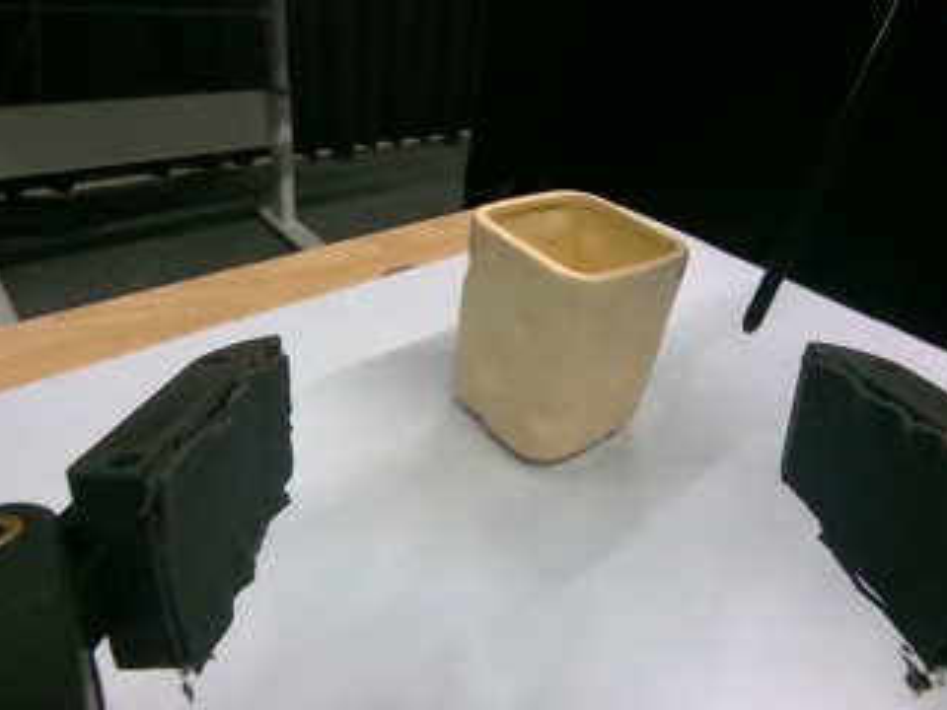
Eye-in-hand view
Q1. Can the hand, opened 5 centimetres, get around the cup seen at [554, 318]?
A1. nope

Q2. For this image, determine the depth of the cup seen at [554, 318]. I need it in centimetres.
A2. 27 centimetres

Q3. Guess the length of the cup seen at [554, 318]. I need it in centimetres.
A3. 14 centimetres

